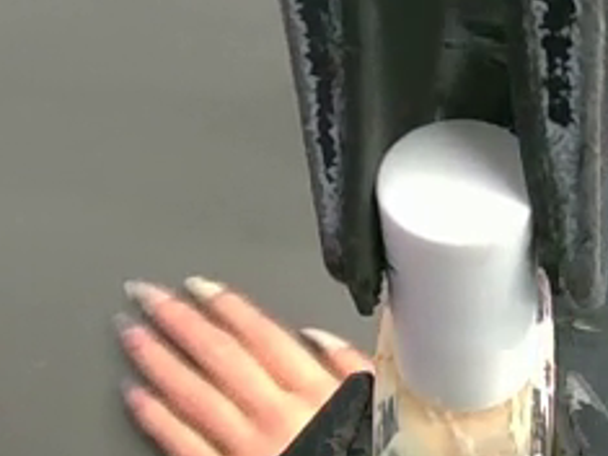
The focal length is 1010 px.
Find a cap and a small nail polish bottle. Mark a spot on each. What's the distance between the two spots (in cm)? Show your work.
Cap: at (454, 203), depth ≈ 9.4 cm
Small nail polish bottle: at (464, 325), depth ≈ 10.3 cm
Offset across the image ≈ 1.2 cm
Depth offset = 10.3 - 9.4 = 0.9 cm
Total distance = √(offset across the image² + depth offset²) = √(1.2² + 0.9²) = 1.5 cm
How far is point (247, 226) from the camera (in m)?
0.481
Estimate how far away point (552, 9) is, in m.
0.081
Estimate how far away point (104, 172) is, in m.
0.477
